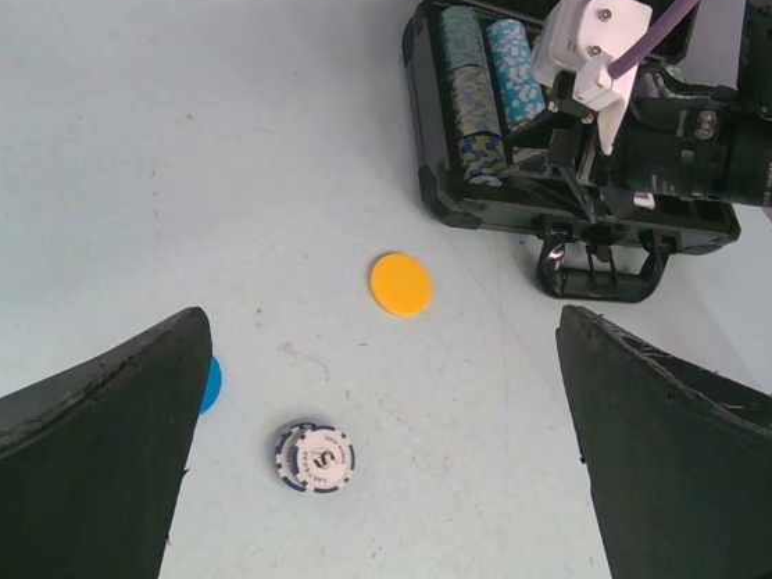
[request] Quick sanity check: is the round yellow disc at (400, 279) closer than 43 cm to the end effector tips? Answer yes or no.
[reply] yes
